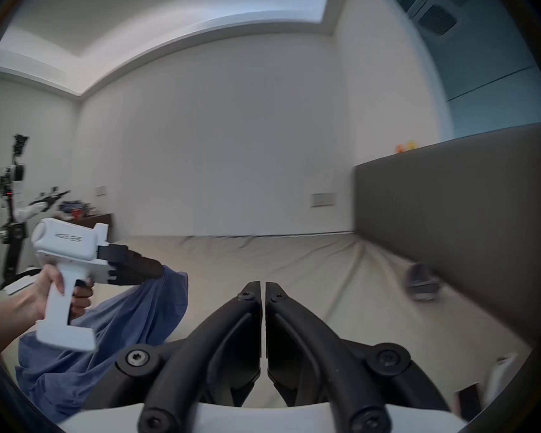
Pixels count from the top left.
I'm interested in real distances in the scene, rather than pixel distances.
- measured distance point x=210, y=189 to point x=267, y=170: 0.47 m
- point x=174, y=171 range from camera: 1.31 m
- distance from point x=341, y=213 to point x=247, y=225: 0.75 m
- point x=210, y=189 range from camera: 1.33 m
